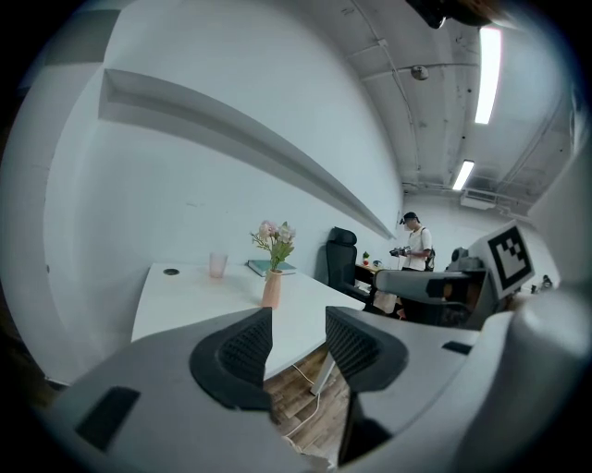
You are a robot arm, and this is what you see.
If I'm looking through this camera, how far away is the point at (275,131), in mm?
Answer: 603
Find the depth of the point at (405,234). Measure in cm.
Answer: 397.1
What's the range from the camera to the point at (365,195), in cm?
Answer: 149.9
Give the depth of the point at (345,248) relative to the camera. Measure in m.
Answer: 1.386
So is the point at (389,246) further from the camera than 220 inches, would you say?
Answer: No
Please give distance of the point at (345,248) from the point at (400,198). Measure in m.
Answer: 3.457
